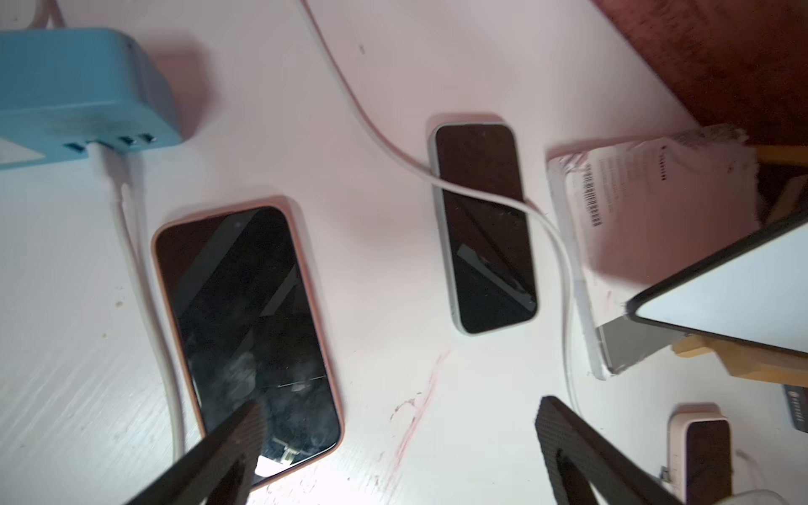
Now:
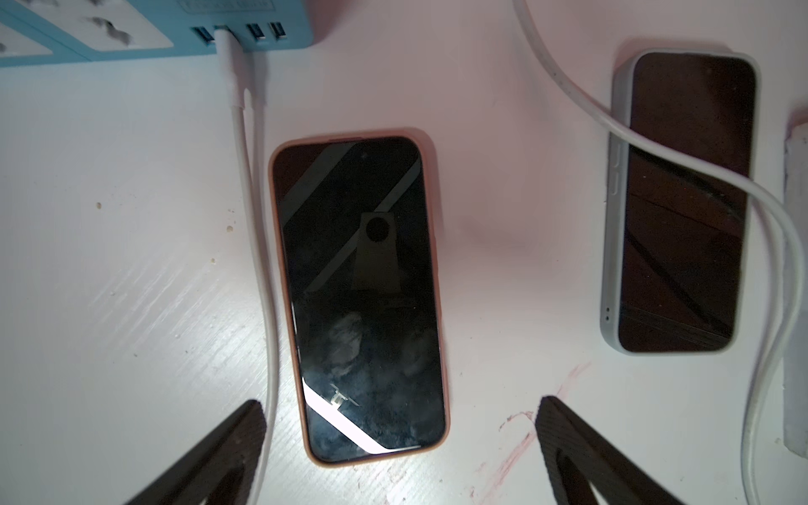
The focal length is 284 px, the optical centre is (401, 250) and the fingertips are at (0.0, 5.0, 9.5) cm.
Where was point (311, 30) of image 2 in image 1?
[179, 134]
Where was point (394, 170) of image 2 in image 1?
[266, 232]
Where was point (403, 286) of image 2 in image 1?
[286, 322]
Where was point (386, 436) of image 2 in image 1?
[290, 451]
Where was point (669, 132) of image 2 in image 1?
[467, 177]
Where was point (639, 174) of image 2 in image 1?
[453, 207]
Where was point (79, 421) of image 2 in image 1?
out of view
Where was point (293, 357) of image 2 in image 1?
[194, 404]
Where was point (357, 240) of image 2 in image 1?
[241, 292]
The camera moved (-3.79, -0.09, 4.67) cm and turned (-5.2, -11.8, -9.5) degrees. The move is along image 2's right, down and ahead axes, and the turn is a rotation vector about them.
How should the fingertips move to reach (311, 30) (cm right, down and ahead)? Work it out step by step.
In image 1: (179, 134)
Lens distortion: small
With the camera's turn undone = (179, 134) rotated by (5.2, 11.8, 9.5) degrees = (275, 91)
Parallax in y = 91 - 30 = 61 px
Pixels from centre = 91 - 250 = -159 px
Depth = (focal length * move down - pixels from centre * move ahead) / parallax = (284 * (-0.09) - (-159) * 4.67) / 61 = (-25.56 - (-742.53)) / 61 = 716.97 / 61 = 11.8 cm
Right of the camera ≈ -3.7 cm
Down from the camera ≈ -8.6 cm
From the fingertips = (right, down, depth) - fingertips = (-3.7, -8.6, 11.8) - (0.0, 5.0, 9.5) = (-3.7, -13.6, 2.3) cm
Is that point where the fingertips would close? no
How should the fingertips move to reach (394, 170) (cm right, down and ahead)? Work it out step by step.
In image 1: (266, 232)
Lens distortion: small
With the camera's turn undone = (266, 232) rotated by (5.2, 11.8, 9.5) degrees = (337, 192)
Parallax in x = 337 - 394 = -57 px
Pixels from centre = 337 - 401 = -64 px
Depth = (focal length * move right - pixels from centre * move ahead) / parallax = (284 * (-3.79) - (-64) * 4.67) / (-57) = (-1076.36 - (-298.88)) / (-57) = -777.48 / (-57) = 13.6 cm
Right of the camera ≈ -0.3 cm
Down from the camera ≈ -3.6 cm
From the fingertips = (right, down, depth) - fingertips = (-0.3, -3.6, 13.6) - (0.0, 5.0, 9.5) = (-0.3, -8.6, 4.1) cm
Is that point where the fingertips would close? no
